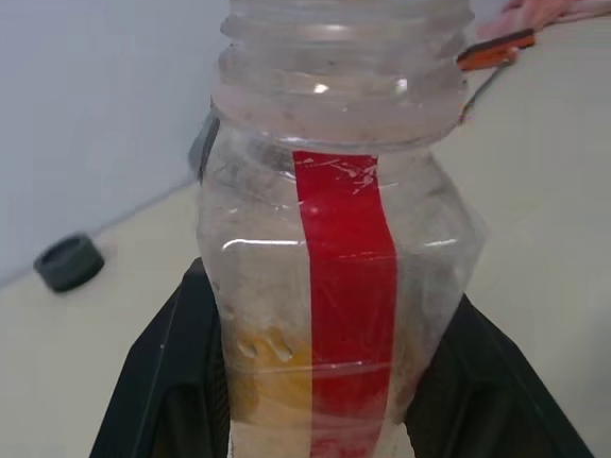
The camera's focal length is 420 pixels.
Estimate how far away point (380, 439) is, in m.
0.07
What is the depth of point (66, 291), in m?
0.42
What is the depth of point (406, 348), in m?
0.06
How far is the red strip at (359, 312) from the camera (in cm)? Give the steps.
Actual span ≈ 1.2 cm
Edge pixels: (311, 315), (394, 311)
Span in the image = √((394 - 311)² + (315 - 311)²) = 83 px
Distance = focal length × actual span / span in the image = 420 × 1.2 / 83 = 6.1 cm
